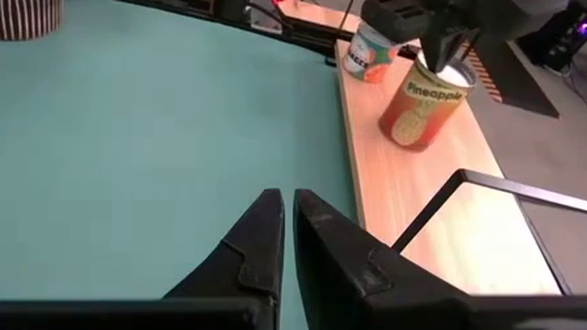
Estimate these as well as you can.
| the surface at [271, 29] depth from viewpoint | 66.2 cm |
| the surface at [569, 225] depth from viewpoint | 203.8 cm |
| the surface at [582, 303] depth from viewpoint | 3.9 cm |
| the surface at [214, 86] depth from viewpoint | 53.9 cm |
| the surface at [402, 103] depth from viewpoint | 48.5 cm |
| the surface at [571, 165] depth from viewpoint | 244.0 cm |
